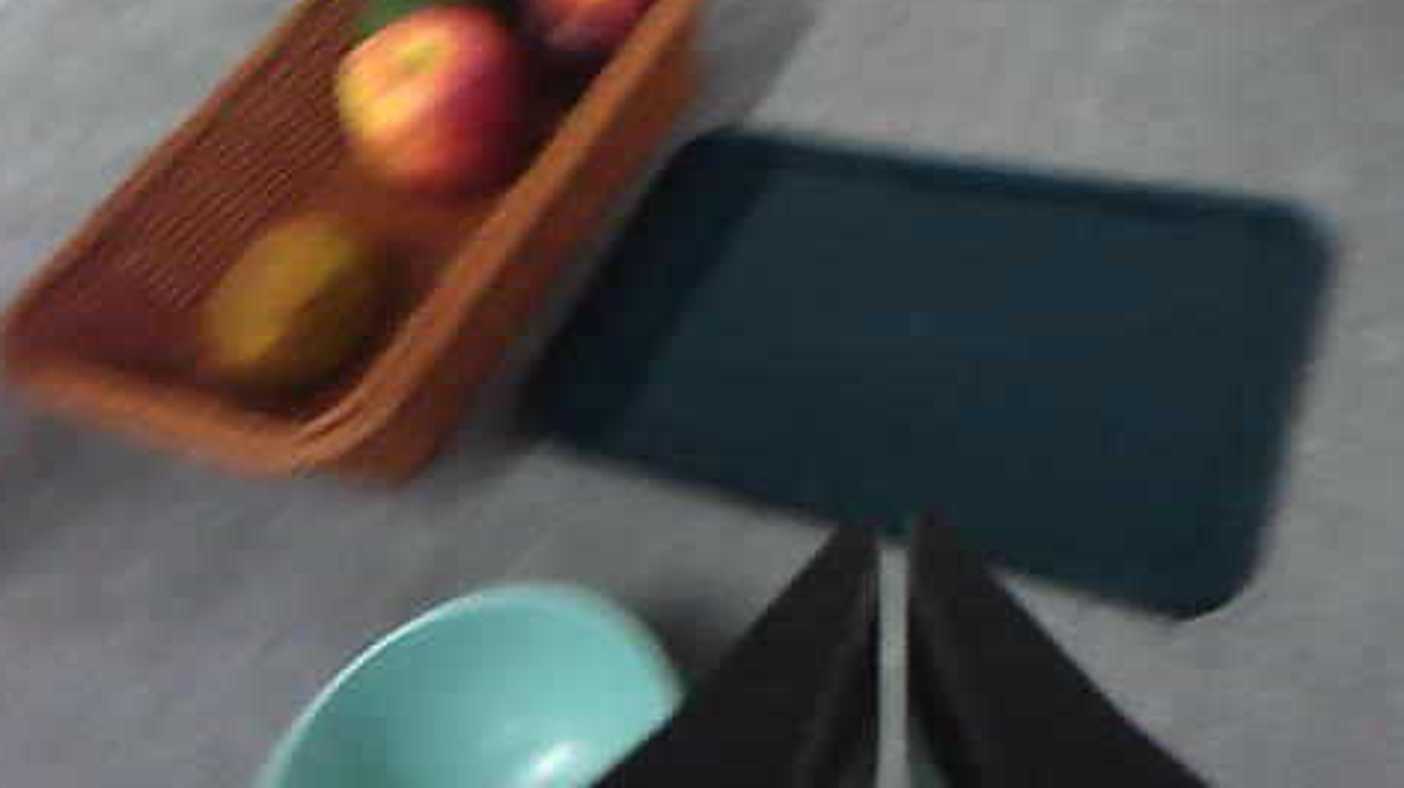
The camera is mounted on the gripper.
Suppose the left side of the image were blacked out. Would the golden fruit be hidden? Yes
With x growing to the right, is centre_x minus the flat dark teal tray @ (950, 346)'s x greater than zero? No
